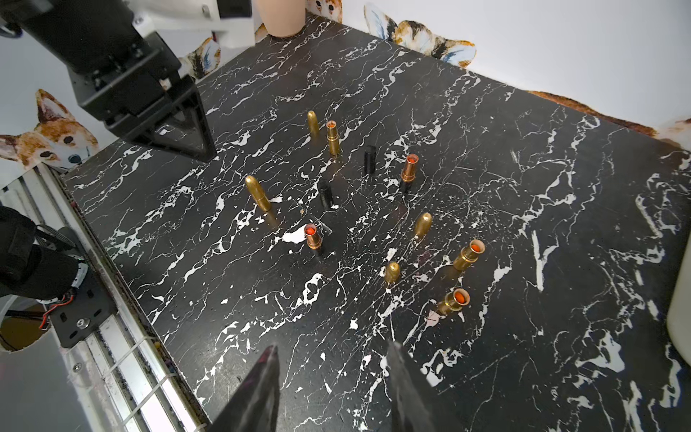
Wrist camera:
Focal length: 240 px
the gold cap seen at 253,185 side relative to gripper (left/right): left
the small black cylinder seen at 370,150 lateral side: right
end effector to the gold cap seen at 253,185 axial (metres): 0.271
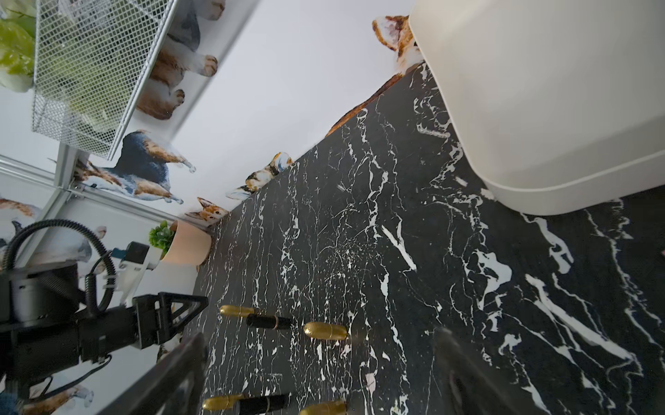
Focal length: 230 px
end effector to the gold cap seen at 319,330 axial (metres): 0.145
